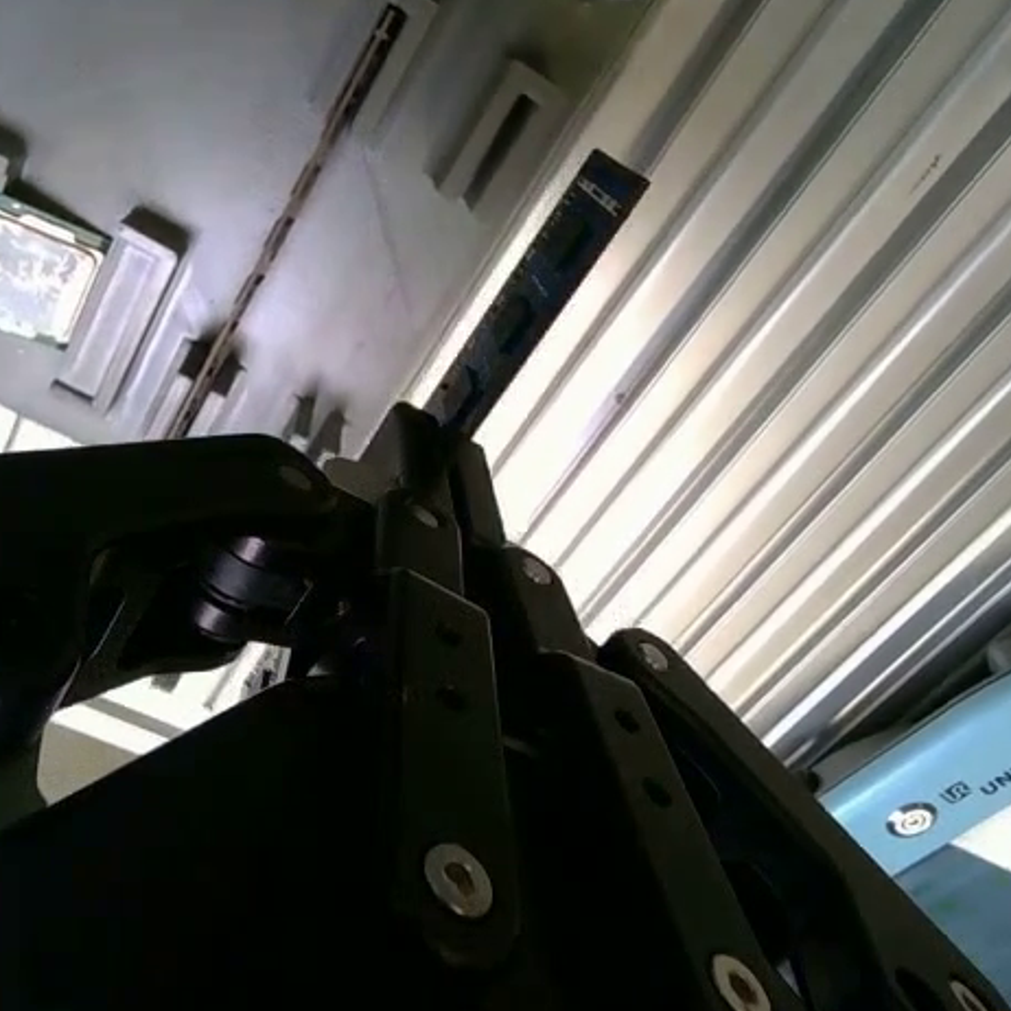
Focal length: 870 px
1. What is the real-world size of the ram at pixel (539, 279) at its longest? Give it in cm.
5.0 cm
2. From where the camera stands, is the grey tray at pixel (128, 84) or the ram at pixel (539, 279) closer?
The ram
